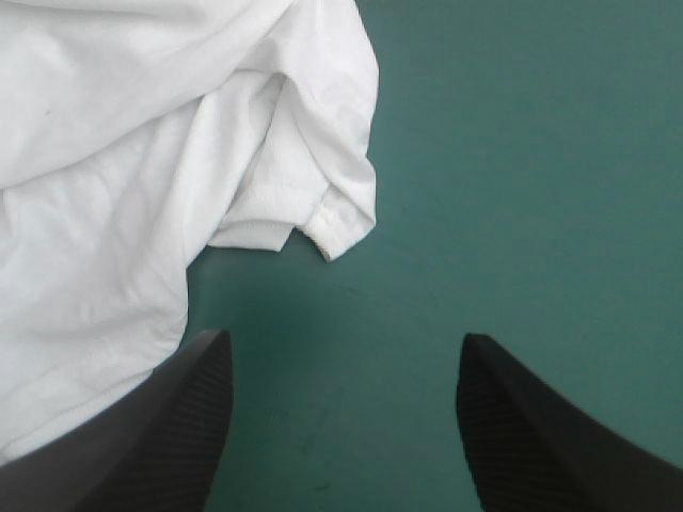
Depth-wise, how much farther is point 474,236 than point 62,335?
Answer:
5.3 centimetres
Point 290,282 is how far from the camera?
Answer:
29.2 centimetres
what's the real distance point 290,282 to point 442,152
Answer:
11.9 centimetres
From the viewpoint of this shot, is point 512,43 under 20 centimetres away? True or false?
Answer:
False
Need depth of point 442,152 from the camera.
Answer:
31.5 centimetres
Estimate the distance between the camera and point 183,431.
Answer:
8.9 centimetres
Distance of point 62,335 relative to point 474,236?
Answer:
22.7 centimetres
the depth at point 406,254?
Answer:
30.5 centimetres
